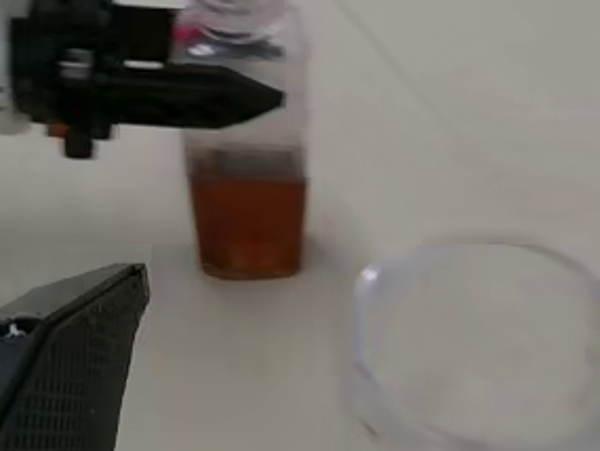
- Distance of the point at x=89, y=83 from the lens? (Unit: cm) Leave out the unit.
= 32.1
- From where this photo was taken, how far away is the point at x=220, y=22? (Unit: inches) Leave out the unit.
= 12.8
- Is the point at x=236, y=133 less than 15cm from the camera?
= nope
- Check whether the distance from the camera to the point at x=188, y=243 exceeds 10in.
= yep
